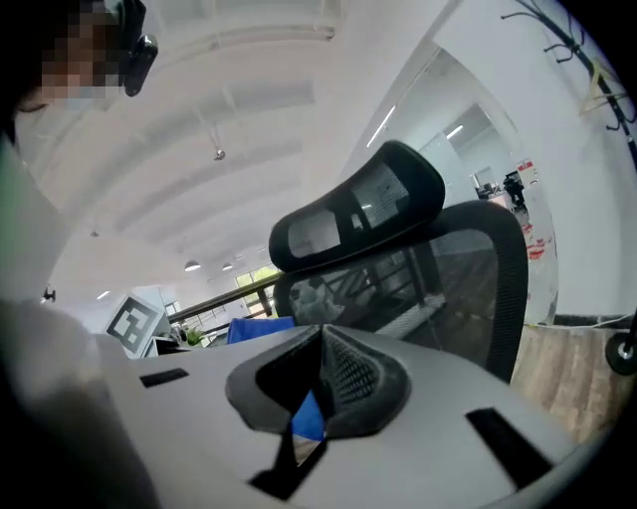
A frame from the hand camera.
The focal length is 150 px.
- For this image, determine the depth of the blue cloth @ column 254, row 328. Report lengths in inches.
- About 6.9in
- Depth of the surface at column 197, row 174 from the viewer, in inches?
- About 98.8in
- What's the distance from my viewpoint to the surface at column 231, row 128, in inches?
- About 77.3in
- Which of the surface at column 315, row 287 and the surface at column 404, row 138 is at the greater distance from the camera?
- The surface at column 404, row 138
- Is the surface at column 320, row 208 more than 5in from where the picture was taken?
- Yep
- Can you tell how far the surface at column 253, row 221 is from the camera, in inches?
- About 212.4in
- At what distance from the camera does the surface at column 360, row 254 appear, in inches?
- About 10.4in
